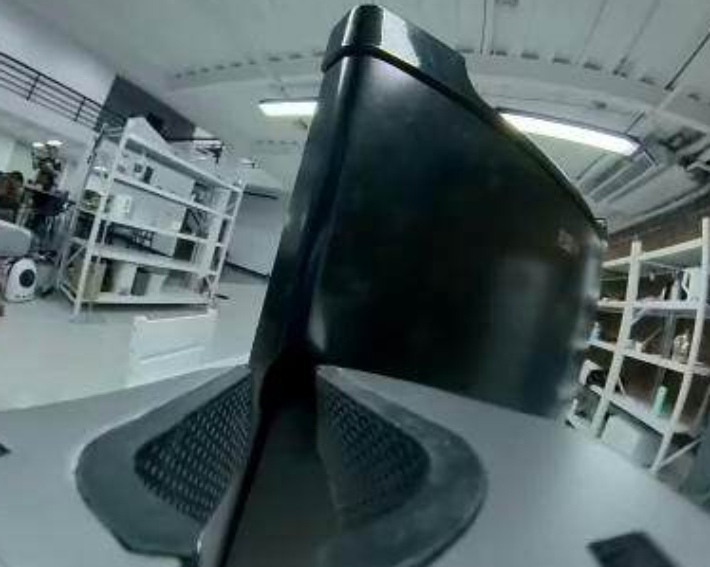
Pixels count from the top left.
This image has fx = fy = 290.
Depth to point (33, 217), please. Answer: I'd estimate 2731 millimeters.
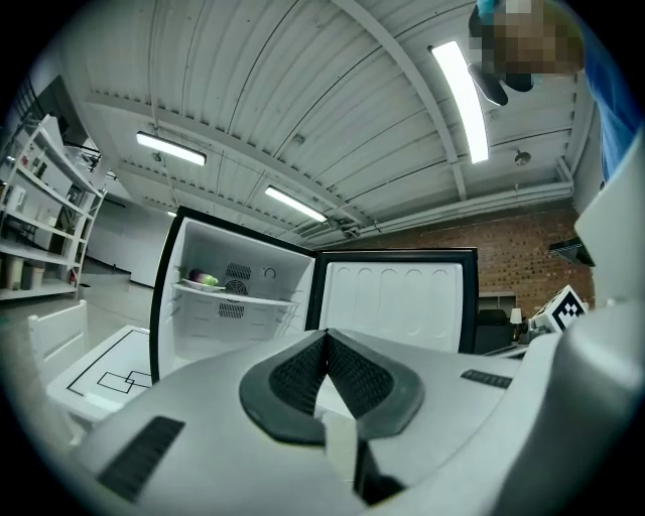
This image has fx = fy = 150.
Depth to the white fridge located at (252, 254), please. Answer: I'd estimate 504 millimeters.
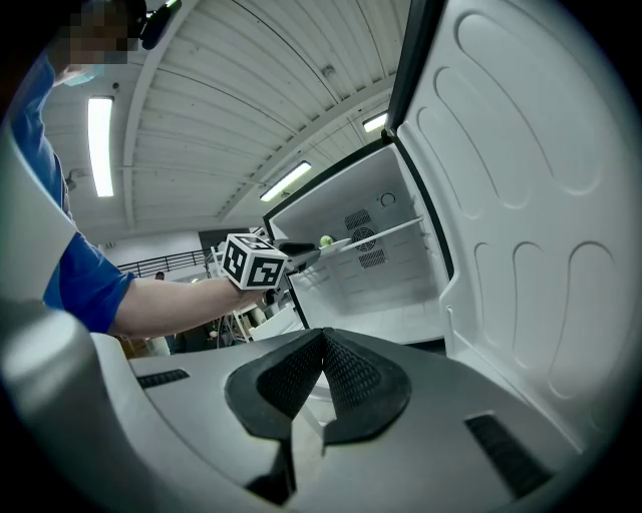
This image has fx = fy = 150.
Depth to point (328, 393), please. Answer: I'd estimate 321 millimeters.
